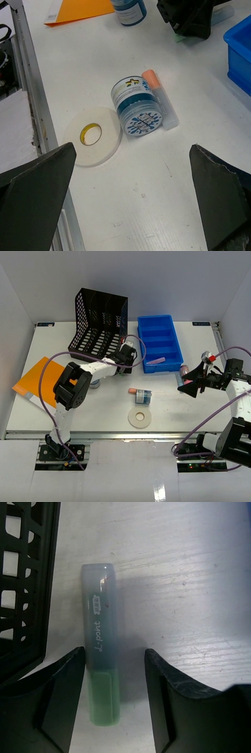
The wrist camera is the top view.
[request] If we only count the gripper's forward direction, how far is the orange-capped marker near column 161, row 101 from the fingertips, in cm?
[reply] 17.4 cm.
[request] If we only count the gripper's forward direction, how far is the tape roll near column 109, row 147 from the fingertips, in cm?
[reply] 11.9 cm.
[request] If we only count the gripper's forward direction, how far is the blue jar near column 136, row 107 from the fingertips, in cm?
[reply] 13.5 cm.
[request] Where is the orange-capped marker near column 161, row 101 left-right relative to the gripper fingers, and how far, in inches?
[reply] Right 1.4 in.
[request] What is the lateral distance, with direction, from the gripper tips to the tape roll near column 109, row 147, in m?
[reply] Left 0.047 m.
